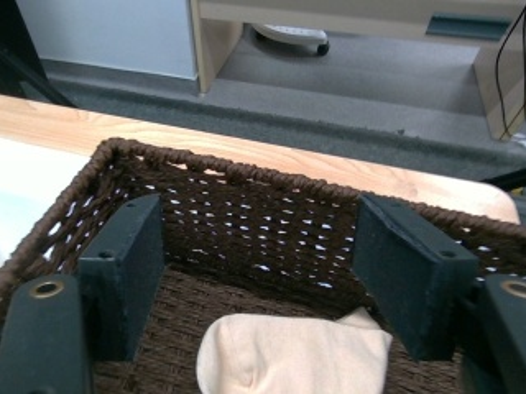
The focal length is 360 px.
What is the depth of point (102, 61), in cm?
154.1
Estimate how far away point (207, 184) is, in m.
0.218
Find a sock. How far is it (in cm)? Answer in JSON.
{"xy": [293, 358], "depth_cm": 22.9}
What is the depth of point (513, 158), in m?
1.232
